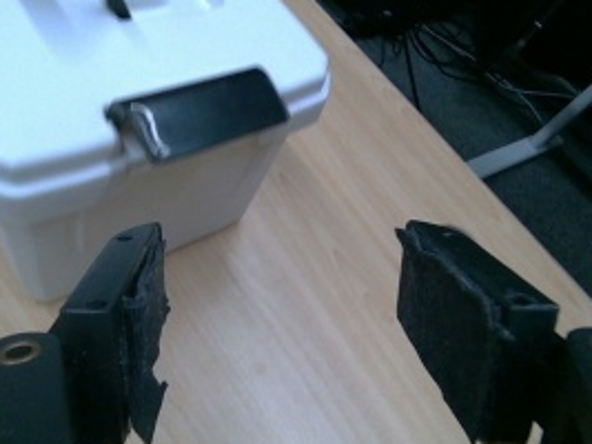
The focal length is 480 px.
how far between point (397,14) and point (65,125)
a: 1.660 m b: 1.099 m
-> a: 1.660 m
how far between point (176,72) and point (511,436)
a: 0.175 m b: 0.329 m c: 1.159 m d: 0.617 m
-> a: 0.175 m
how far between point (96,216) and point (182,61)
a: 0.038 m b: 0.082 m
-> b: 0.082 m
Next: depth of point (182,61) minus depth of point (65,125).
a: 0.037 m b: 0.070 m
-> a: 0.037 m
